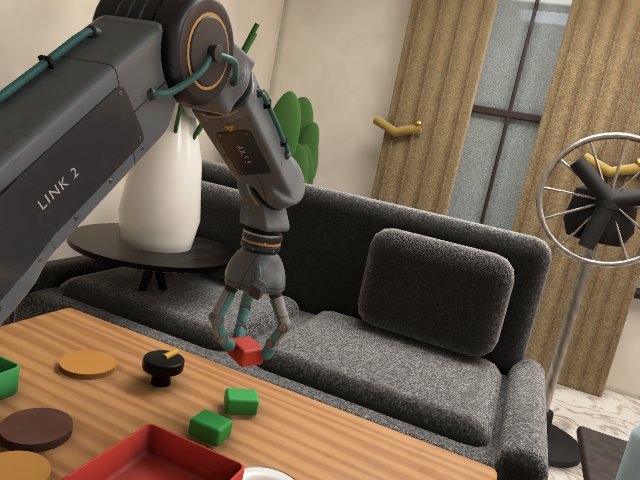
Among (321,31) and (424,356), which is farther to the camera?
(321,31)

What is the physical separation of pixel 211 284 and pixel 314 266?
0.469 metres

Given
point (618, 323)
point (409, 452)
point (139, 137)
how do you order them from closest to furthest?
point (139, 137)
point (409, 452)
point (618, 323)

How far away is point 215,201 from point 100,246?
0.571 meters

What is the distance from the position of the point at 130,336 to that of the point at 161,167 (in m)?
1.073

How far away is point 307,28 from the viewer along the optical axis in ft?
13.507

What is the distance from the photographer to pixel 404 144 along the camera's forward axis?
3741mm

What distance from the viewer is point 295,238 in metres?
2.458

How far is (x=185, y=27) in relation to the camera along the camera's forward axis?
1.500ft

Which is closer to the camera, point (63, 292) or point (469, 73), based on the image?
point (63, 292)

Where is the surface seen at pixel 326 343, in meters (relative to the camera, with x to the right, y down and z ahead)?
(0.024, 0.383, 2.011)

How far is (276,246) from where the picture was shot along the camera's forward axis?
2.628ft

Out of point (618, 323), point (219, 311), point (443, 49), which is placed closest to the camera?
point (219, 311)

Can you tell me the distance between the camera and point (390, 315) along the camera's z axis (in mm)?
2164

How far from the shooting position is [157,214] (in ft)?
6.655

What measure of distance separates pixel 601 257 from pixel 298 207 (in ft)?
6.816

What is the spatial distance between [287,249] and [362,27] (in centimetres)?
222.4

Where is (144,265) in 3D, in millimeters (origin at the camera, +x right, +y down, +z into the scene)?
(-611, 89, 1890)

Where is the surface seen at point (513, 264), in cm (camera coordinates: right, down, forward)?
(75.6, 9.6, 212.3)

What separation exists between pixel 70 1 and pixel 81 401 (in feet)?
7.266

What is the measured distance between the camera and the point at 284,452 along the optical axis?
786 mm

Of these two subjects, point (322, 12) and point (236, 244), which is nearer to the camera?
point (236, 244)

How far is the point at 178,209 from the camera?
206.0 cm
